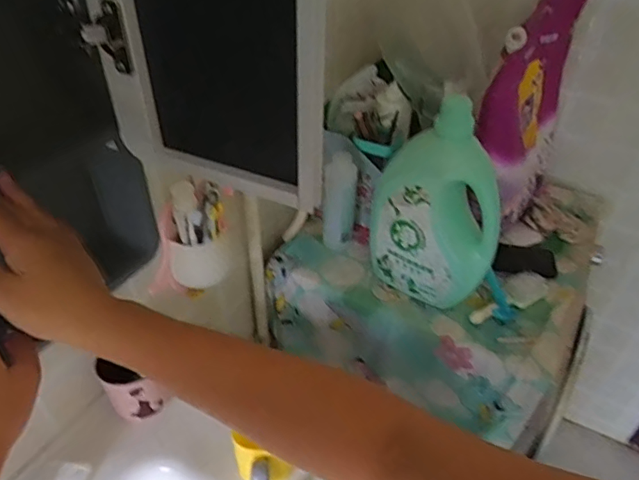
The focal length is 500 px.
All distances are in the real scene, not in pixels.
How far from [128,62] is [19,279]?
212mm

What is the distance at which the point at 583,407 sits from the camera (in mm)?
1588

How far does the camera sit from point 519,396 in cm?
86.6

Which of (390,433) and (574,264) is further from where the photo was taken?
(574,264)

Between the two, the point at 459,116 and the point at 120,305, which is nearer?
the point at 120,305

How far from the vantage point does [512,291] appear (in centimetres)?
94.8

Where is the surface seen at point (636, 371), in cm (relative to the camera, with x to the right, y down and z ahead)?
(89.0, 36.8, 142.1)

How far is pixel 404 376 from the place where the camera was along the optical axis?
98.3cm

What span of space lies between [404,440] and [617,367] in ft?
4.586

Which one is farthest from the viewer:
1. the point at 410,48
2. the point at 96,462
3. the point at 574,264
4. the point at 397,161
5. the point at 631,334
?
the point at 631,334

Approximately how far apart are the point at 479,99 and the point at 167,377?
75.1cm

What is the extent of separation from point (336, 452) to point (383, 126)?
765 mm

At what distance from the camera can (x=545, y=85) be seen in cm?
107.1

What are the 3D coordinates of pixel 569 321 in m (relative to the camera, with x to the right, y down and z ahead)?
(0.470, 0.154, 0.953)

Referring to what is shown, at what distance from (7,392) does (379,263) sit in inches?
27.85

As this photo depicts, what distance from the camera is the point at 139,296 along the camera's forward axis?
2.476 ft

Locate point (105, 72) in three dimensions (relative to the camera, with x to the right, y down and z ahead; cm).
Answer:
(-19.9, -15.6, 46.6)

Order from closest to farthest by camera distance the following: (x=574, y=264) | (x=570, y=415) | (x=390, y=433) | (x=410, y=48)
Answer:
1. (x=390, y=433)
2. (x=410, y=48)
3. (x=574, y=264)
4. (x=570, y=415)

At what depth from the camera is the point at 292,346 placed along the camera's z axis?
3.585 feet

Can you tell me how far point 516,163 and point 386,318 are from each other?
406mm

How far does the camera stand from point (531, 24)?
0.940m

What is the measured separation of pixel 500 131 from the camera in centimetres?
97.0

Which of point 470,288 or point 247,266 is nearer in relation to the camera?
point 470,288
